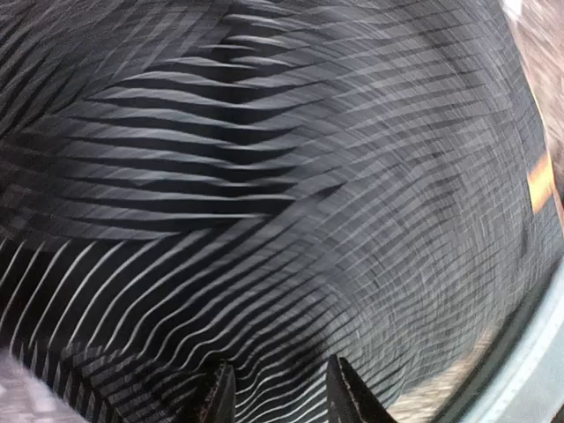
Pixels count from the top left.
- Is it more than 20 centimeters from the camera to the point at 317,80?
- no
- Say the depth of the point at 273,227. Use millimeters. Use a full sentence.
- The distance between the lens and the point at 273,227 is 87 millimeters.
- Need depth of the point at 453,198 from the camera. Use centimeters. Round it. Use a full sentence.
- From where the picture was taken, the point at 453,198 is about 11 centimeters away.
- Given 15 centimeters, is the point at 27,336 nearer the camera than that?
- yes
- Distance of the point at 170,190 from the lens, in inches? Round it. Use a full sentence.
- Measured from the camera, the point at 170,190 is 3 inches away.
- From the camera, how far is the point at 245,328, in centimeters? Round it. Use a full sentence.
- The point at 245,328 sits 9 centimeters from the camera.
